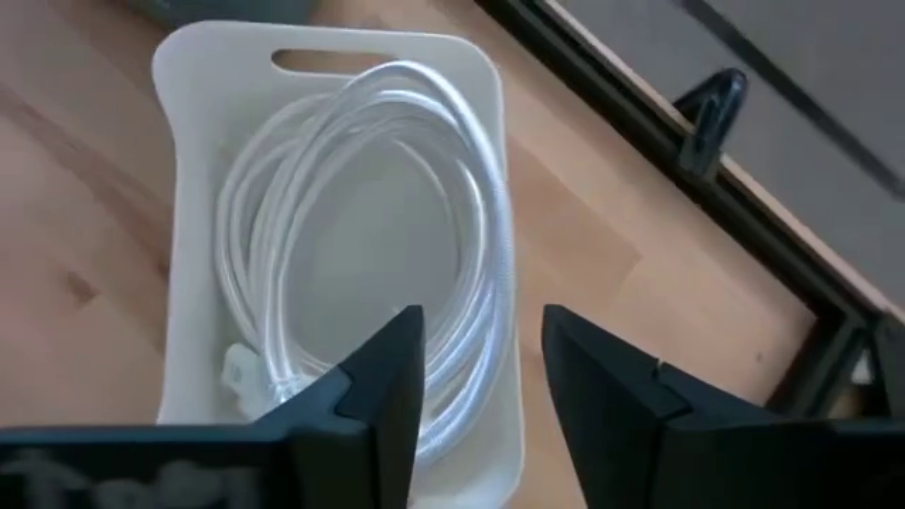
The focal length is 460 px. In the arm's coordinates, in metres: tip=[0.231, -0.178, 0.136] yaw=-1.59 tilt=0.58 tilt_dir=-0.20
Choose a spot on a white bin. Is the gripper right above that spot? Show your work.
White bin: pixel (224, 86)
Where the gripper would land: (454, 338)
Error right in the picture ≈ -0.101 m
Error up in the picture ≈ 0.107 m
Picture right, in the arm's axes = (cos(yaw), sin(yaw)) = (cos(-1.59), sin(-1.59)) = (-0.019, -1.000)
Picture up, in the arm's axes = (-sin(yaw), cos(yaw)) = (1.000, -0.019)
Move = error right · picture right + error up · picture up = -0.101 · (-0.019, -1.000) + 0.107 · (1.000, -0.019) = (0.109, 0.099) m
Goal = tip + move = (0.231, -0.178) + (0.109, 0.099) = (0.340, -0.079) m
Length of the move = √(0.109² + 0.099²) = 0.147 m
Lined up (within 0.02 m)? 0.147 ≥ 0.02, so no
